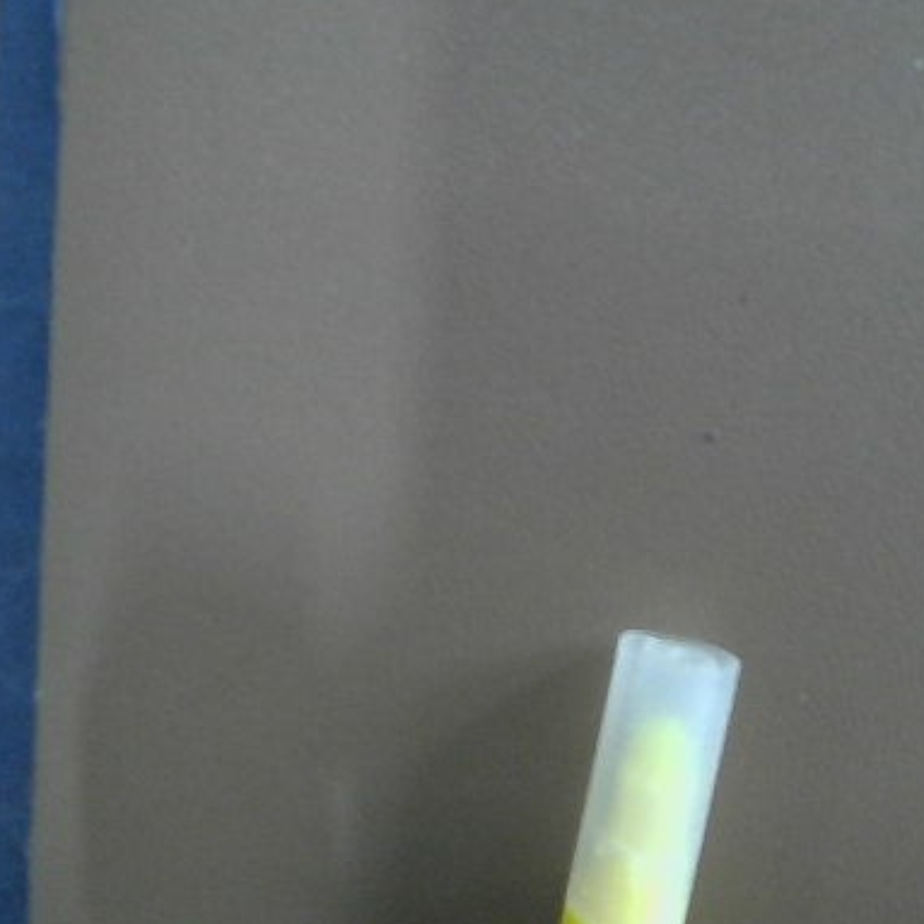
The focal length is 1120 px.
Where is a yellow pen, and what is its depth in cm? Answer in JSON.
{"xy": [671, 683], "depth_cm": 14.4}
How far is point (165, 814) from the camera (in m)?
0.15
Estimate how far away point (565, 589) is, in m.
0.15
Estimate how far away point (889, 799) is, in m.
0.15
